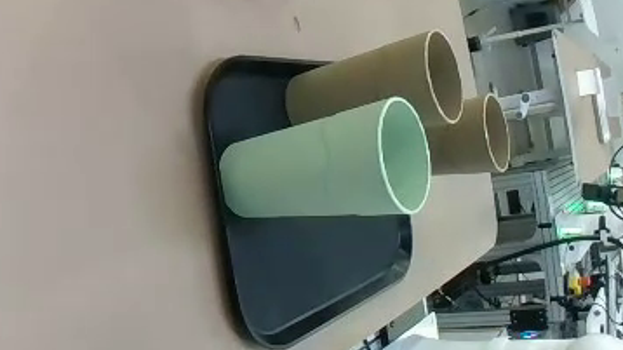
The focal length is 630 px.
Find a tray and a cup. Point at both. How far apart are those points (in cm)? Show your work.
Tray: at (298, 270), depth ≈ 59.9 cm
Cup: at (361, 161), depth ≈ 43.3 cm
Offset in the image plane ≈ 11.8 cm
Depth offset = 59.9 − 43.3 = 16.6 cm
Straight-line distance = √(offset in the image plane² + depth offset²) = √(11.8² + 16.6²) = 20.4 cm
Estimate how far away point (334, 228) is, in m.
0.67
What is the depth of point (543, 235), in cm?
230.0
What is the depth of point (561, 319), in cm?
230.0
